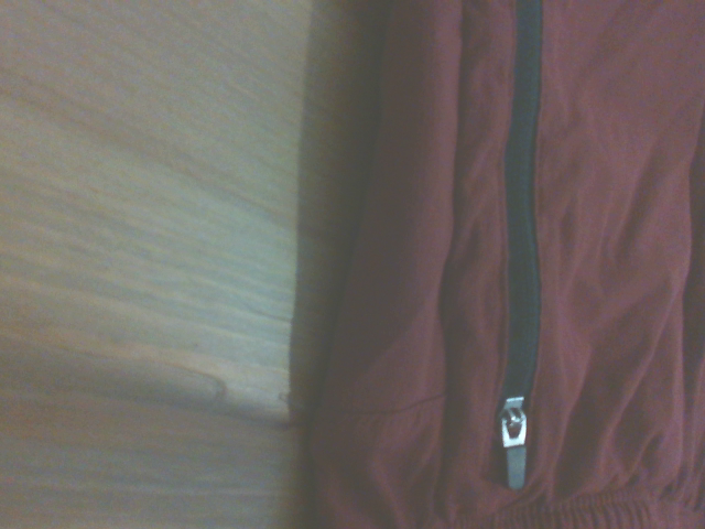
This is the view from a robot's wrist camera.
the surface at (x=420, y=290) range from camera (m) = 0.130
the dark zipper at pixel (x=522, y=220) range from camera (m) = 0.146
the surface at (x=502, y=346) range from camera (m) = 0.144
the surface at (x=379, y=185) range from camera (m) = 0.133
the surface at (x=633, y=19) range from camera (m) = 0.179
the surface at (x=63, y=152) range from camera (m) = 0.101
